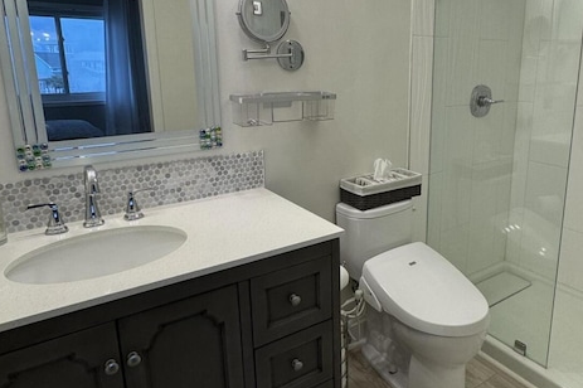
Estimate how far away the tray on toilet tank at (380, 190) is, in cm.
190.2
